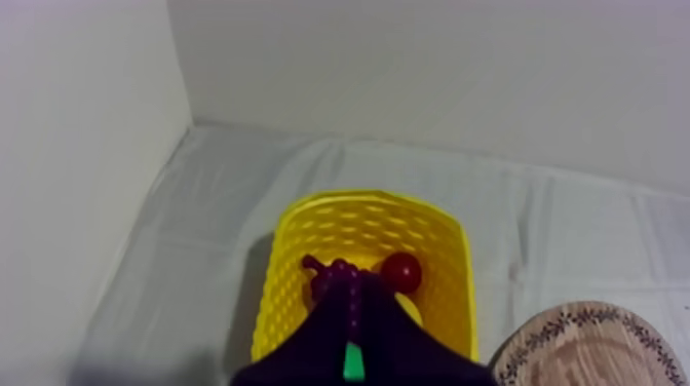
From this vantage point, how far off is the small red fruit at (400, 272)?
About 45.0 centimetres
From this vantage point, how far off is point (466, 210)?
About 57.2 centimetres
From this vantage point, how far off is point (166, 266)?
About 49.5 centimetres
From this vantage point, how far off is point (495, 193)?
About 59.8 centimetres
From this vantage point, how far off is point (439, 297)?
About 41.2 centimetres
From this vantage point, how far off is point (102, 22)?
About 38.0 centimetres
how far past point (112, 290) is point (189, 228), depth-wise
About 7.2 centimetres
